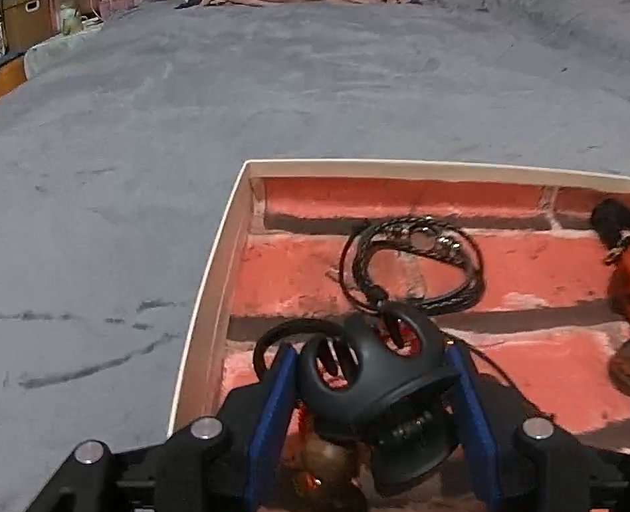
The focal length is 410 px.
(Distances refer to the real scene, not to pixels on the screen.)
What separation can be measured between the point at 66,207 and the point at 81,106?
25.3cm

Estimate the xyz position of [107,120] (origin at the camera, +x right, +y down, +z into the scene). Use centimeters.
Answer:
(-24.2, -15.0, 40.8)

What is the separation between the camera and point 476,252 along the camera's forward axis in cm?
21.0

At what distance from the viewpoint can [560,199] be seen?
25.4 centimetres

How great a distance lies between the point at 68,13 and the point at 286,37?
144.6cm

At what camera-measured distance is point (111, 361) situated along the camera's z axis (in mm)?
181

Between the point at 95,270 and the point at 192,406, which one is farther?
the point at 95,270

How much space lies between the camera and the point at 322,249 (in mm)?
235

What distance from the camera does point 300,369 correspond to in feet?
0.370

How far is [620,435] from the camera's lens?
0.442 feet

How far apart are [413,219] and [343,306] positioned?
6.6 centimetres

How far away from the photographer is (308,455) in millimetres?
125

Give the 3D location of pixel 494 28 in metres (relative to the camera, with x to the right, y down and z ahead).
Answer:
(0.431, -0.572, 0.837)

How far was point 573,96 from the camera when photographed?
480 millimetres

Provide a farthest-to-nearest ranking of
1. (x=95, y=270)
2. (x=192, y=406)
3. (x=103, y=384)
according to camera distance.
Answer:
1. (x=95, y=270)
2. (x=103, y=384)
3. (x=192, y=406)

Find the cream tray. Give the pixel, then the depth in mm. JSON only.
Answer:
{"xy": [210, 272], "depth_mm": 177}

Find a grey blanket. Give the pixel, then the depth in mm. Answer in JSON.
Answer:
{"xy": [70, 179], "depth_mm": 314}

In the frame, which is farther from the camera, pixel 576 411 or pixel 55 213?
pixel 55 213

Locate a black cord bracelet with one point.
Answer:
(411, 265)

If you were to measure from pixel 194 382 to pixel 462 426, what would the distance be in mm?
100
